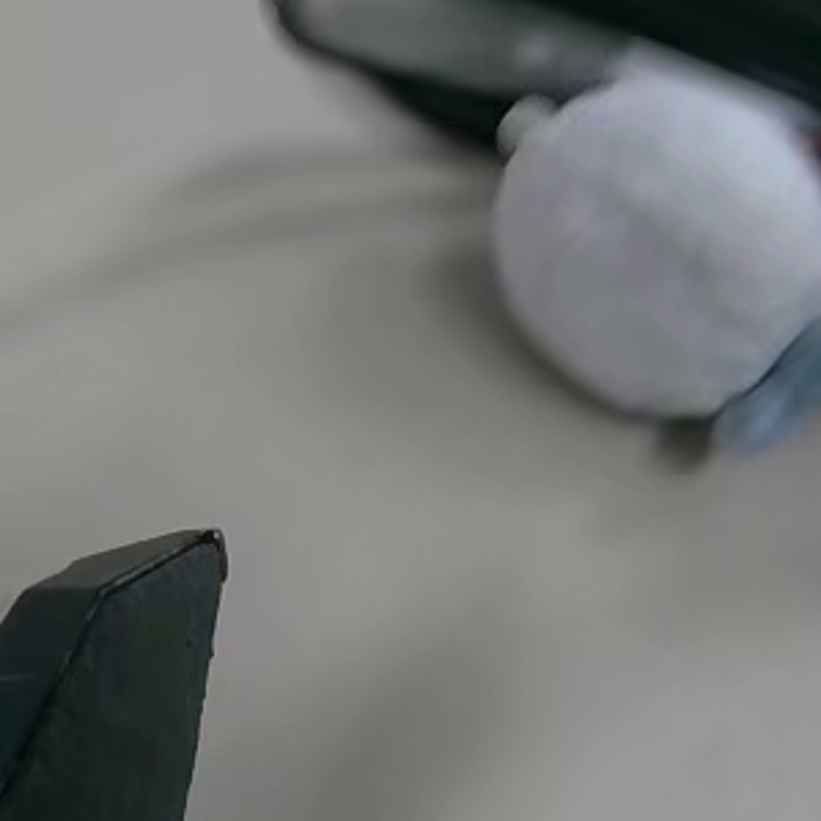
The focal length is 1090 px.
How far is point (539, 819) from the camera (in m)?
0.17
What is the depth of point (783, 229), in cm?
18.9
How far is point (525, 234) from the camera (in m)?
0.21
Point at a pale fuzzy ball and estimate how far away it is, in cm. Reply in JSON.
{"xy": [671, 218], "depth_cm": 19.1}
